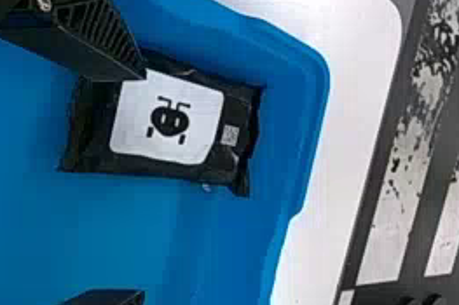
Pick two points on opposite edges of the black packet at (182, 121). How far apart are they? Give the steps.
Physical size ≈ 12.8 cm
Edges: (72, 106), (257, 132)
Apparent size = √((257 - 72)² + (132 - 106)²) = 187 px
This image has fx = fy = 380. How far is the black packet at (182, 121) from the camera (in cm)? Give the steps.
Distance from the camera = focal length × physical size / apparent size = 380 × 12.8 / 187 = 26.0 cm
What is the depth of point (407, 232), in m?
2.11
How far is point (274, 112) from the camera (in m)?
0.29
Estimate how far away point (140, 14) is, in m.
0.21
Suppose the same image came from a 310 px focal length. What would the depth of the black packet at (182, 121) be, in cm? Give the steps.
Distance from the camera = focal length × physical size / apparent size = 310 × 12.8 / 187 = 21.2 cm
